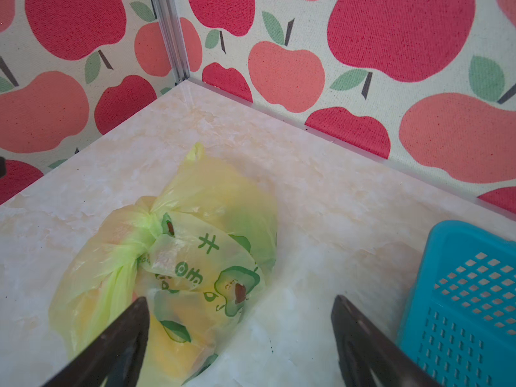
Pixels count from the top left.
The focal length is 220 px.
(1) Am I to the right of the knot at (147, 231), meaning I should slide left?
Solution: yes
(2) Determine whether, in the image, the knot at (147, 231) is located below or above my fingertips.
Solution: above
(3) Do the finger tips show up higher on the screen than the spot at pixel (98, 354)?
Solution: yes
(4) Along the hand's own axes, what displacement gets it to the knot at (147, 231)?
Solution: left by 87 mm, down by 45 mm and forward by 108 mm
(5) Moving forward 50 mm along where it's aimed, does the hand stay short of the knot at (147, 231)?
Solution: yes
